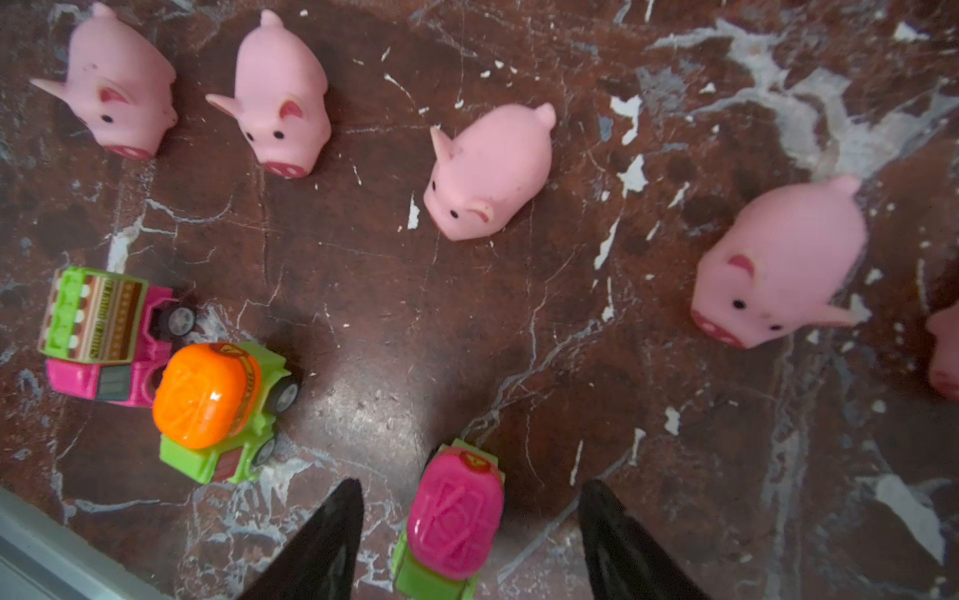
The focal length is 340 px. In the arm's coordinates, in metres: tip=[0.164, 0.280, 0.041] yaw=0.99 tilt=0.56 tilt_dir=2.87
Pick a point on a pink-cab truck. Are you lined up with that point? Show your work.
Pink-cab truck: pixel (115, 319)
Going straight down, the gripper lands at: (463, 495)
Gap right in the image ≈ -0.127 m
Gap up in the image ≈ 0.047 m
Image right, in the arm's axes = (cos(yaw), sin(yaw)) = (cos(0.99), sin(0.99)) = (0.549, 0.836)
Image up, in the arm's axes = (-sin(yaw), cos(yaw)) = (-0.836, 0.549)
Move = gap right × image right + gap up × image up = -0.127 × (0.549, 0.836) + 0.047 × (-0.836, 0.549) = (-0.109, -0.080) m
New position = tip + move = (0.164, 0.280) + (-0.109, -0.080) = (0.055, 0.200) m
Length of the move = √((-0.109)² + (-0.080)²) = 0.135 m
Lined up (within 0.02 m)? 0.135 ≥ 0.02, so no
